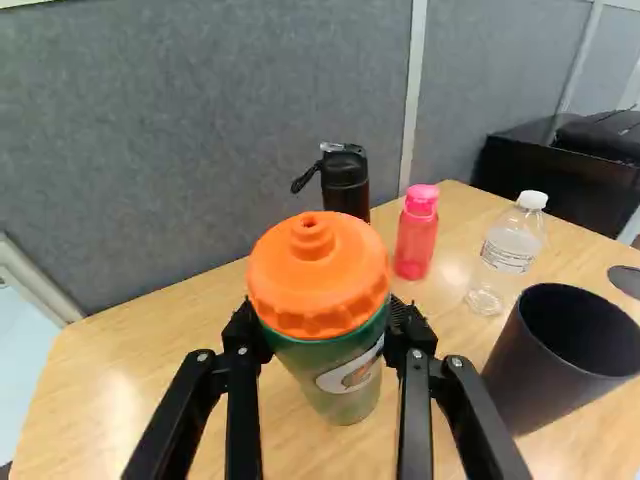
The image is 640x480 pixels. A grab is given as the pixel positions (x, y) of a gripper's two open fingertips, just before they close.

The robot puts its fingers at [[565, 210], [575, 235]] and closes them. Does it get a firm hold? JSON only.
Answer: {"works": false, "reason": "misses"}

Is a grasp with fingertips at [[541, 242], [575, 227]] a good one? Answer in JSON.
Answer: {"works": false, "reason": "misses"}

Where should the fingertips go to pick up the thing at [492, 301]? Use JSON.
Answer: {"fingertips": [[500, 202], [552, 231]]}

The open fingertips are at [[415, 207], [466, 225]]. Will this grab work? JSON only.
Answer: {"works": false, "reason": "finger_hits_object"}

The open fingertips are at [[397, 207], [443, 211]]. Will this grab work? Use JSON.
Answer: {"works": true}

